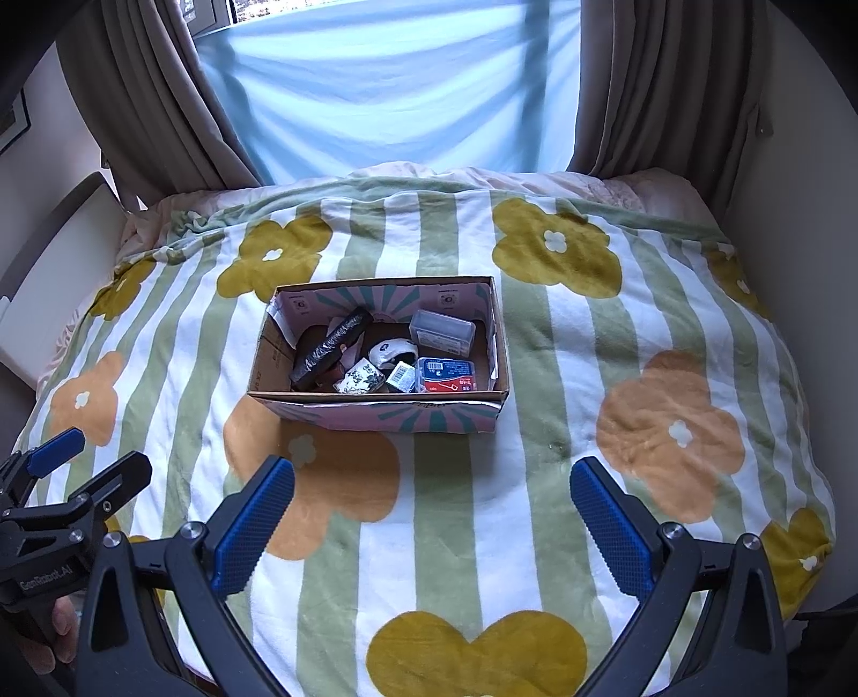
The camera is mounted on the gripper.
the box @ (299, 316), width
Around 8.1 inches across.
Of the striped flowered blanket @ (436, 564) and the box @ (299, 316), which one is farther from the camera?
The box is further away.
